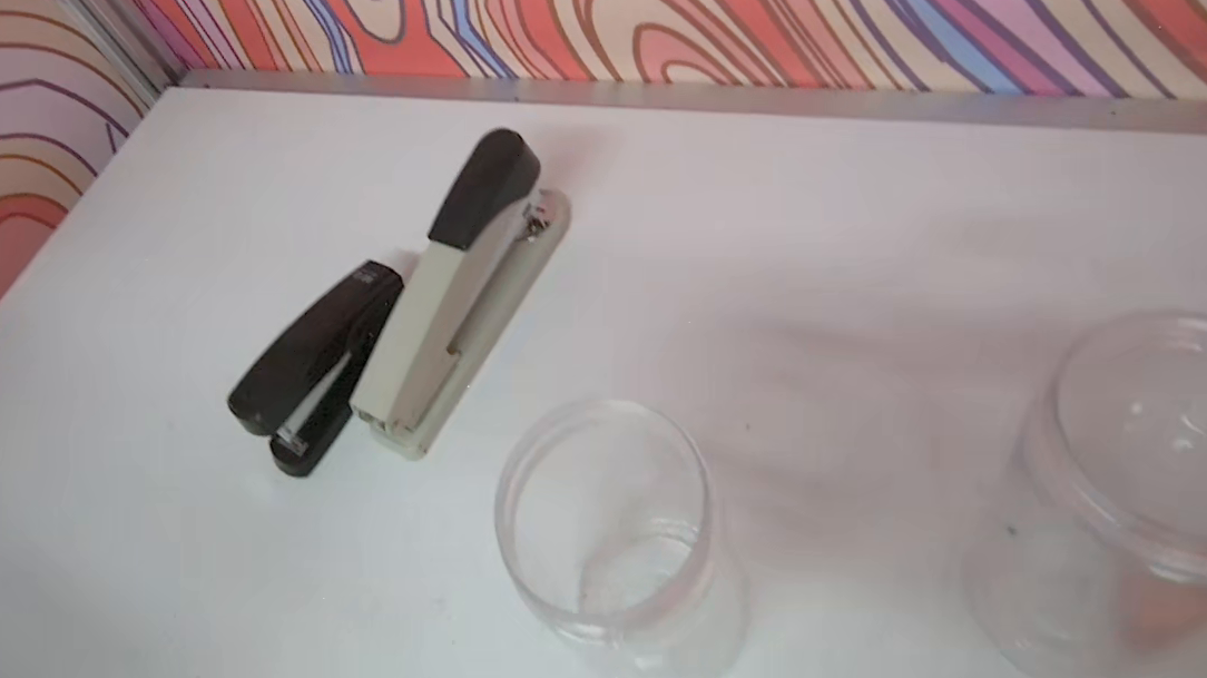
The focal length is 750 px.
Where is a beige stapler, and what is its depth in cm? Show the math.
Position in the image: (501, 224)
Edge pixels: (372, 428), (538, 160)
Size in pixels = √((538 - 372)² + (428 - 160)²) = 315 px
Actual size ≈ 14.5 cm
Distance = focal length × actual size / size in pixels = 750 × 14.5 / 315 = 34.5 cm
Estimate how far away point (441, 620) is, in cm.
31.0
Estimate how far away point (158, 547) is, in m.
0.378
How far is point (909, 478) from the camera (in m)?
0.282
